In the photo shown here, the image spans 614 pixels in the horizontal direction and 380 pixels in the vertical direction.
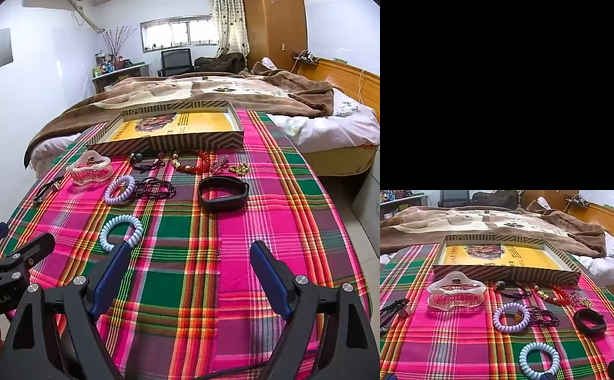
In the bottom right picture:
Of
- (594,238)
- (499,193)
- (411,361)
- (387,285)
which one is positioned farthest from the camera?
(499,193)

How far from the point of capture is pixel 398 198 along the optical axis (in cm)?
200.5

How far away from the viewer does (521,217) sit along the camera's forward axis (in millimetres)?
1513

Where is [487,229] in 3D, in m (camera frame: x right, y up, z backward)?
(-0.041, 0.308, -0.892)

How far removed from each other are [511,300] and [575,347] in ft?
0.436

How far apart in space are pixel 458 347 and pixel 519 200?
2773 millimetres

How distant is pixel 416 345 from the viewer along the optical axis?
18.4 cm

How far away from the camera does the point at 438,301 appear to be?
24.5cm

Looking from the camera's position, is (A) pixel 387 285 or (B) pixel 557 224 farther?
(B) pixel 557 224

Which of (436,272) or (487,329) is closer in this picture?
(487,329)

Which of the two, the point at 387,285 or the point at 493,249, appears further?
the point at 493,249

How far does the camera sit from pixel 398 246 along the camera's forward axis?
0.553 meters

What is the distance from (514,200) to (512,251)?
2254 mm

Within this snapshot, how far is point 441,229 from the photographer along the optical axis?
828 mm

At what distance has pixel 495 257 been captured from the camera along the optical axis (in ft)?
1.428

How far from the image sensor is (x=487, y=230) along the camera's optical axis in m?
0.845

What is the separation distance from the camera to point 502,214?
1567 mm

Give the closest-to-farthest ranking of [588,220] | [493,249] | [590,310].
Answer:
[590,310]
[493,249]
[588,220]

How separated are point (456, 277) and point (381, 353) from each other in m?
0.164

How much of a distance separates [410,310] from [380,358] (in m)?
0.091

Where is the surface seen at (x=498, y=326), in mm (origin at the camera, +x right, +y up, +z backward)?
(3, -56, -225)

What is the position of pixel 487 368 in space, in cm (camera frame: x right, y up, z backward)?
(-0.8, -9.3, -17.2)

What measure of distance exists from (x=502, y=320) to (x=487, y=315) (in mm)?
23
